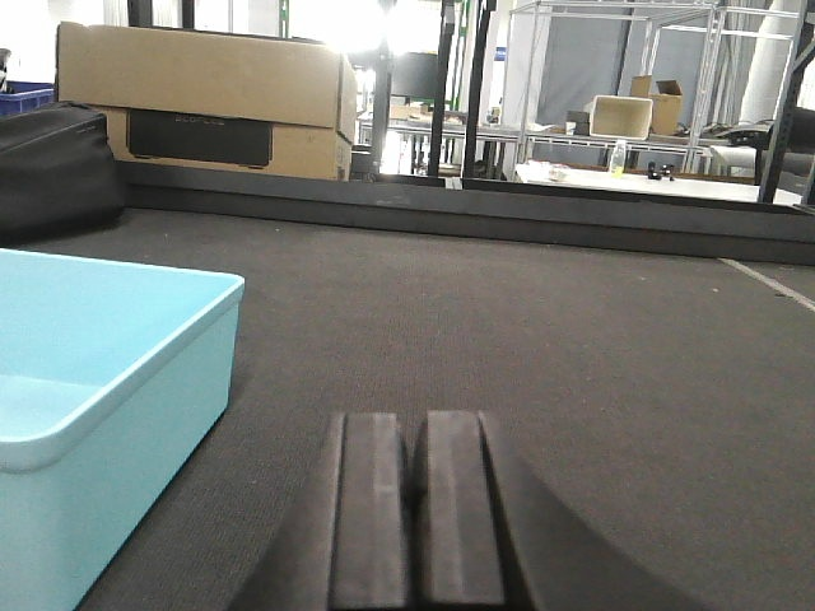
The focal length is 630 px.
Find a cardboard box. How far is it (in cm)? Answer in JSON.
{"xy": [187, 98], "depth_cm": 122.2}
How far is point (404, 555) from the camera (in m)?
0.094
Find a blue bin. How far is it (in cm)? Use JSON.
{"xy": [117, 350], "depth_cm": 46.0}
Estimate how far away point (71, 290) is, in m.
0.458
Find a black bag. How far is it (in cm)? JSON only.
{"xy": [60, 185], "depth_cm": 96.0}
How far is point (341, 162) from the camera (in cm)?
136.1
